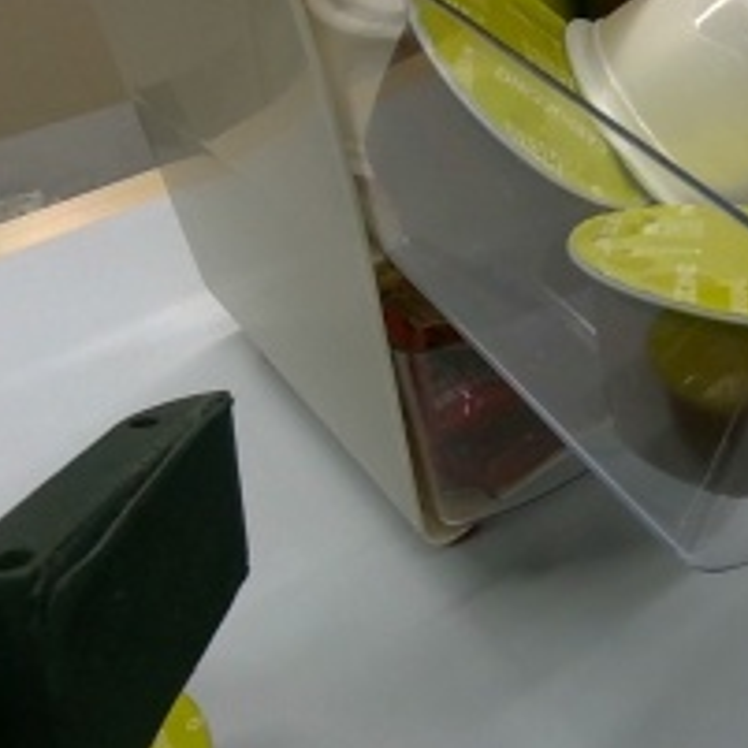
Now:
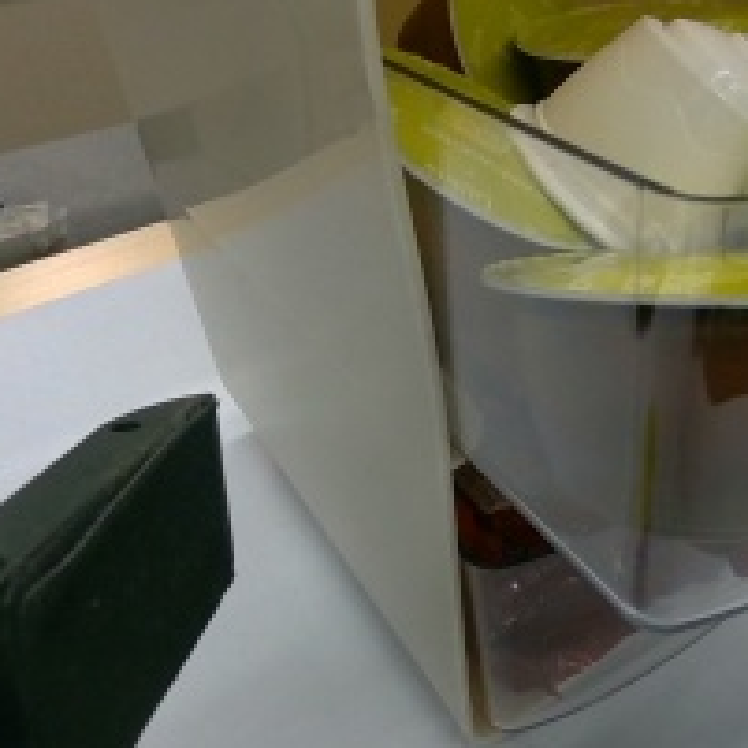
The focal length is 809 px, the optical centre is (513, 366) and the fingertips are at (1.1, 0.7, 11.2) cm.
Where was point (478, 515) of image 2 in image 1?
[409, 324]
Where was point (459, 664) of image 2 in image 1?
[403, 455]
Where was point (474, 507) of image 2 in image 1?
[407, 319]
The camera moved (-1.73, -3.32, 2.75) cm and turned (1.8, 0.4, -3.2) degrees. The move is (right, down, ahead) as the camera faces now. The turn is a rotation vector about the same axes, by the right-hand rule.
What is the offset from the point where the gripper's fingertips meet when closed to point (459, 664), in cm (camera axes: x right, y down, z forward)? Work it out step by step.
Same point in image 1: (403, 455)
Lens distortion: small
Without the rotation = (403, 455) rotated by (-1.8, -0.4, 3.2) degrees = (391, 474)
Shift in y = 474 - 664 = -190 px
Pixels from centre = 474 - 366 = 108 px
Depth = (focal length * move down - pixels from centre * move ahead) / shift = (809 * (-3.32) - 108 * 2.75) / (-190) = (-2685.88 - 297) / (-190) = -2982.88 / (-190) = 15.7 cm
Right of the camera = (x - centre x) * depth / focal length = (459 - 513) * 15.7 / 809 = -1.0 cm
Down from the camera = (y - centre y) * depth / focal length = (664 - 366) * 15.7 / 809 = 5.8 cm
From the fingertips = (right, down, depth) - fingertips = (-1.0, 5.8, 15.7) - (1.1, 0.7, 11.2) = (-2.1, 5.1, 4.5) cm
Between the fingers? no
